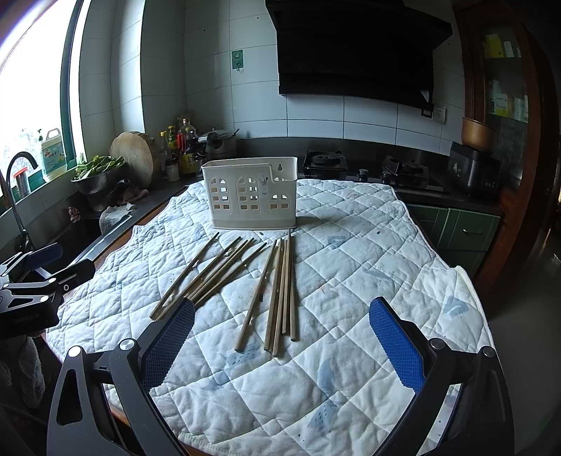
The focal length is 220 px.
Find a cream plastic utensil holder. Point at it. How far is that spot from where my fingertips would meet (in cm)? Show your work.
Where the fingertips would meet: pixel (281, 298), depth: about 12.9 cm
Cream plastic utensil holder: pixel (252, 193), depth: about 42.2 cm
Forward = object depth - fingertip depth = 42.2 - 12.9 = 29.3 cm
Right of the fingertips: about -5.6 cm
Down from the fingertips: about -12.6 cm
Straight-line distance = sqrt(forward^2 + right^2 + down^2) = sqrt(29.3^2 + (-5.6)^2 + (-12.6)^2) = 32.4 cm
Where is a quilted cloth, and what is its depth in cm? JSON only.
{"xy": [333, 395], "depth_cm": 17.6}
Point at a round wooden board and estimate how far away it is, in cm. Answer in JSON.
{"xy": [137, 148], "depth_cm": 72.6}
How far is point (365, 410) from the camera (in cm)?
15.5
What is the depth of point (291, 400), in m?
0.173
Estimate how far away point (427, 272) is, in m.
0.317
